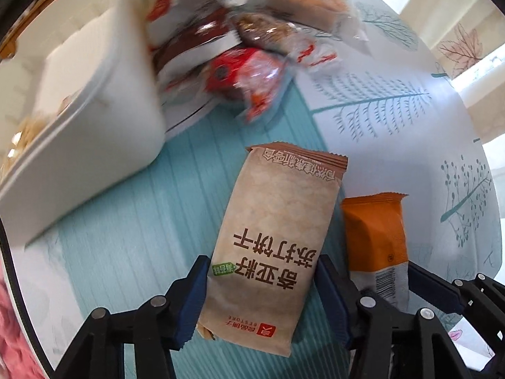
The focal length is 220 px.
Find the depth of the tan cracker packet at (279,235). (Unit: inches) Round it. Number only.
4
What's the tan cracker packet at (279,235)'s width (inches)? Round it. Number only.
2
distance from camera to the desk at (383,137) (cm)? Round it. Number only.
13
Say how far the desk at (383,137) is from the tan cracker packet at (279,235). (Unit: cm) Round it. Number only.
11
